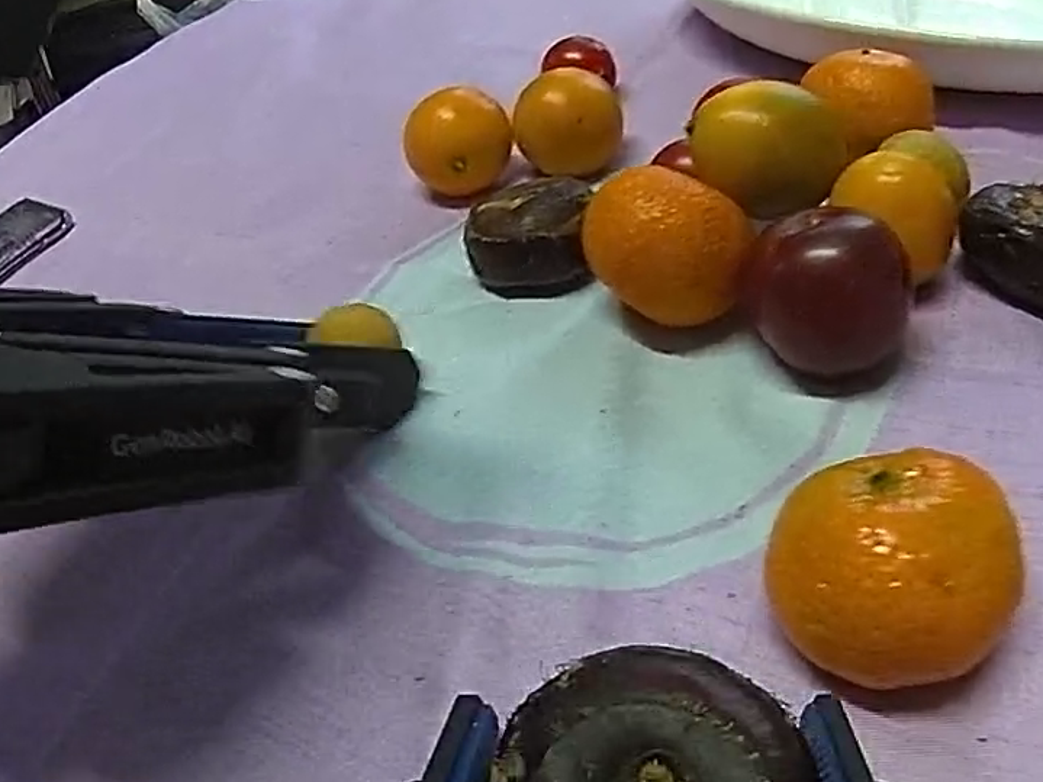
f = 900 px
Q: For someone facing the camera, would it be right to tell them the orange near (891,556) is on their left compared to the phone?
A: Yes
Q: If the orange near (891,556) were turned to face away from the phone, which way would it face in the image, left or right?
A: Right
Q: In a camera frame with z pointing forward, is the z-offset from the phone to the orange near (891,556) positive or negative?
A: Negative
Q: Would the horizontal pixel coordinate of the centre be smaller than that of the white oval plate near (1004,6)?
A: Yes
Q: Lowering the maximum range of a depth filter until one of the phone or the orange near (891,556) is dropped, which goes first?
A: The phone
